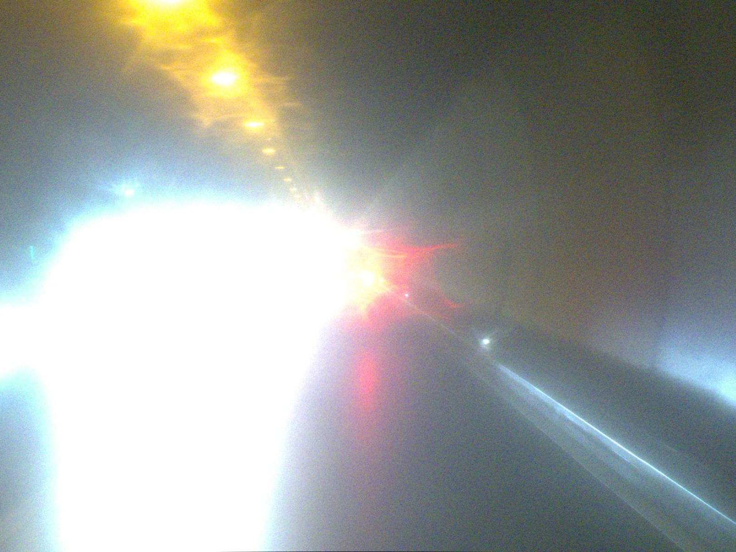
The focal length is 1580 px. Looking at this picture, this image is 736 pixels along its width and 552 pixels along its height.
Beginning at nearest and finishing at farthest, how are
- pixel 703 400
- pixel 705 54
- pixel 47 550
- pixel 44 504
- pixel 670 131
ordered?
pixel 47 550, pixel 44 504, pixel 703 400, pixel 705 54, pixel 670 131

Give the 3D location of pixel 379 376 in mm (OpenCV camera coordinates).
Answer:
(191, 1681, 26425)

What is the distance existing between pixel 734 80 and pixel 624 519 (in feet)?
19.1

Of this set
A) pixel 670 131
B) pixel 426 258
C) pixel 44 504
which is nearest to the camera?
pixel 44 504

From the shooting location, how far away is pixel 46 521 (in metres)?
8.60

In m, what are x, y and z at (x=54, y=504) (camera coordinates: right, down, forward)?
(-1.81, 1.32, 9.10)

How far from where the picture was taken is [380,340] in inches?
1043

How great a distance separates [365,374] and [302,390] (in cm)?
110

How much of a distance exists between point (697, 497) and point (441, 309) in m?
17.1

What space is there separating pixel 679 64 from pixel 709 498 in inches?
309

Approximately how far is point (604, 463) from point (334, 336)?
51.0ft

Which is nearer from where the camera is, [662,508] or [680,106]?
[662,508]

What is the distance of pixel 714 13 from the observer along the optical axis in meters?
14.4

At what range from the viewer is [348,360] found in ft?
86.7

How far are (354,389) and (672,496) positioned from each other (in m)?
17.0

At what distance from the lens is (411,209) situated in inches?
1047

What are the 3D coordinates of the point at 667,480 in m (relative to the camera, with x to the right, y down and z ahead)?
(1.94, 1.32, 10.24)

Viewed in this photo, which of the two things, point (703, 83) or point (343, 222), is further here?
point (343, 222)

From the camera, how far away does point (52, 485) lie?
9949 millimetres

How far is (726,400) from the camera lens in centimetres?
1367

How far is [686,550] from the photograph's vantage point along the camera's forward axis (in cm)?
831

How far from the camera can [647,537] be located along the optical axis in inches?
338

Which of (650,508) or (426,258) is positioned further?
(426,258)
